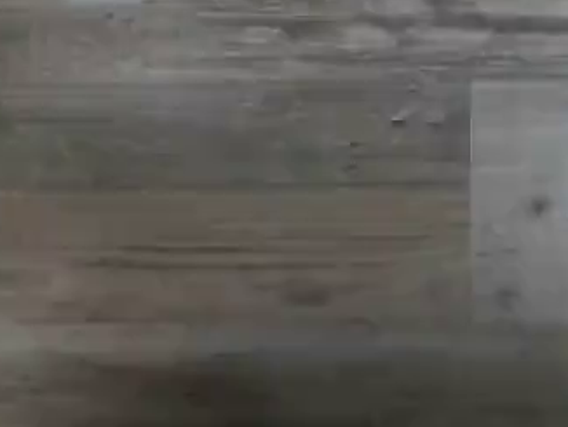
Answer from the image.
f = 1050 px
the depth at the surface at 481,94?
Roughly 789 millimeters from the viewpoint.
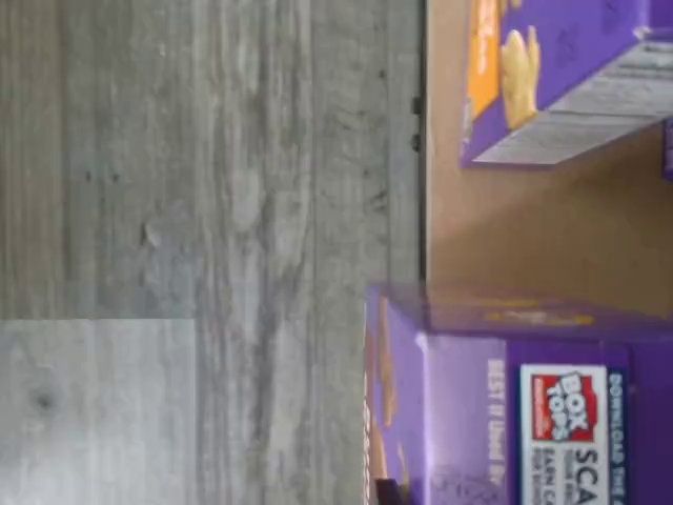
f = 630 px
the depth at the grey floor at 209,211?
Roughly 400 millimeters from the viewpoint.
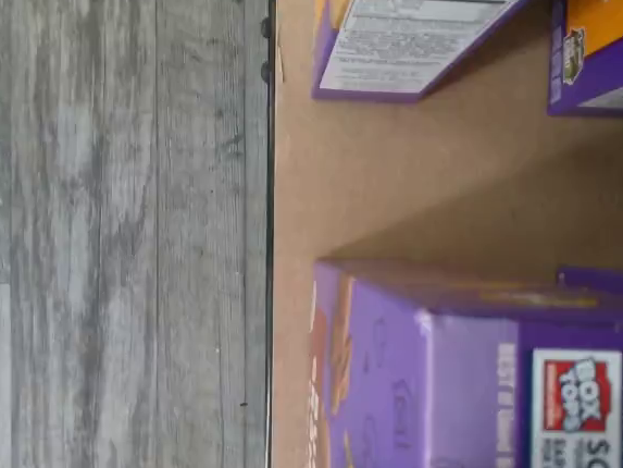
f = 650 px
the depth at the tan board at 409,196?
Roughly 293 millimeters from the viewpoint.
